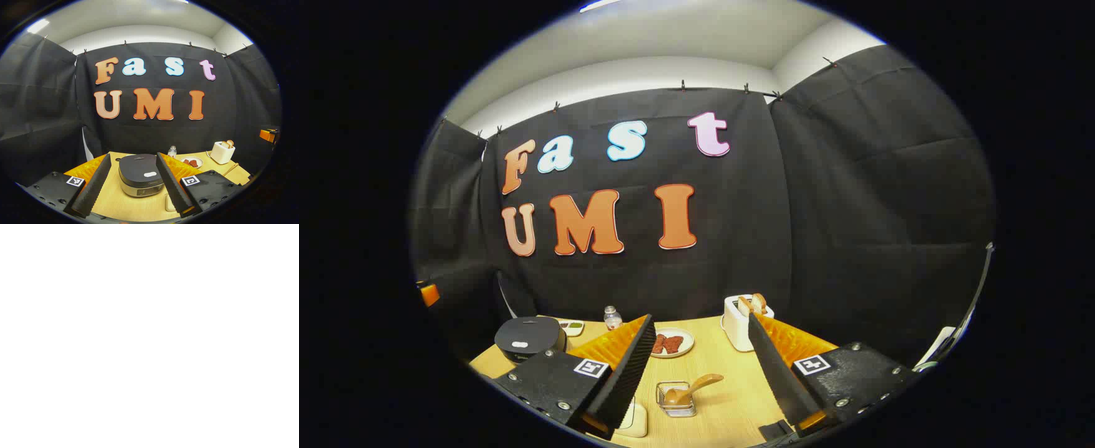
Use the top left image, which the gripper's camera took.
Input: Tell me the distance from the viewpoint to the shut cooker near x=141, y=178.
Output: Somewhere near 33.1 cm.
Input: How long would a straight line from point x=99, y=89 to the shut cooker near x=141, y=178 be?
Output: That's roughly 98.0 cm.
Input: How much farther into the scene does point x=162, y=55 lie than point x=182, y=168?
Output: By about 78.5 cm.
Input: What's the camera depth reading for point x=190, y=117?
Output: Depth: 90.2 cm.
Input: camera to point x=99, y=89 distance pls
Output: Approximately 93.1 cm.
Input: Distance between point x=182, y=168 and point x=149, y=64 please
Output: Roughly 100.7 cm in a straight line.
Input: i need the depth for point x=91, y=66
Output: About 91.4 cm from the camera.
